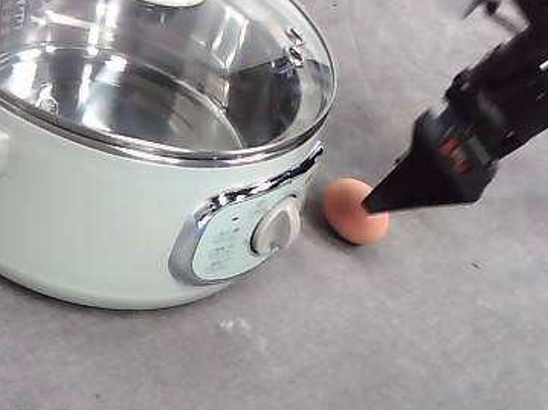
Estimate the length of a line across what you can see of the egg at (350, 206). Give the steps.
Physical size ~ 5.6 cm
Endpoints: (334, 182), (373, 242)
Size in pixels = sqrt((373 - 334)**2 + (242 - 182)**2) = 72 px
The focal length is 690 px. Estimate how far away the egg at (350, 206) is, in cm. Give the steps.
Distance = focal length * physical size / size in pixels = 690 * 5.6 / 72 = 53.7 cm
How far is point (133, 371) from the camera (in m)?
0.412
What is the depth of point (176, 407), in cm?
40.7
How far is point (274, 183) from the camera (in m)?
0.372
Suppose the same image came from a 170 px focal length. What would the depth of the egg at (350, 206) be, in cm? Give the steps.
Distance = focal length * physical size / size in pixels = 170 * 5.6 / 72 = 13.2 cm
